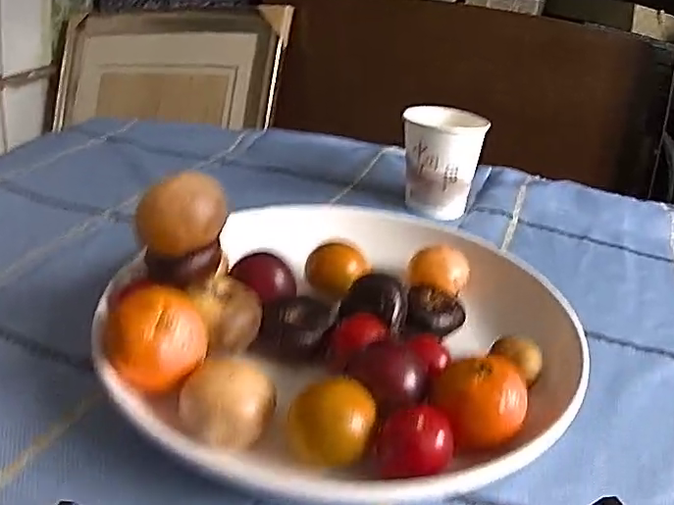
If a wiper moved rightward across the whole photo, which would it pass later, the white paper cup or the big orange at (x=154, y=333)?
the white paper cup
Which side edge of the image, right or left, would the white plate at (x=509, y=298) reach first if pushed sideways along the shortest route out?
right
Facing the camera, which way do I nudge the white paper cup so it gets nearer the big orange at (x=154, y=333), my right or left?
right
